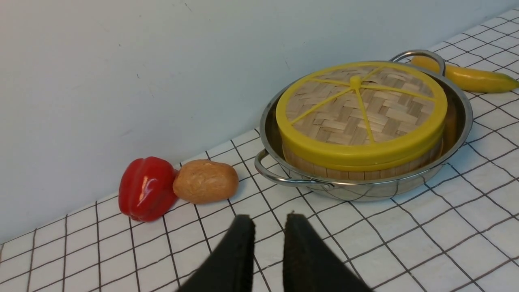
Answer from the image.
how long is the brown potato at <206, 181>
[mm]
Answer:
89
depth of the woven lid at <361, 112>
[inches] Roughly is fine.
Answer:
18
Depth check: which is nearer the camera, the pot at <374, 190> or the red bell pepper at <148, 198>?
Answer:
pot
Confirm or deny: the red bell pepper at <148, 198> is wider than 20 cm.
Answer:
No
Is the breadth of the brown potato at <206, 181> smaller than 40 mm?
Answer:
No
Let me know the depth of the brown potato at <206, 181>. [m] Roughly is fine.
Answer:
0.49
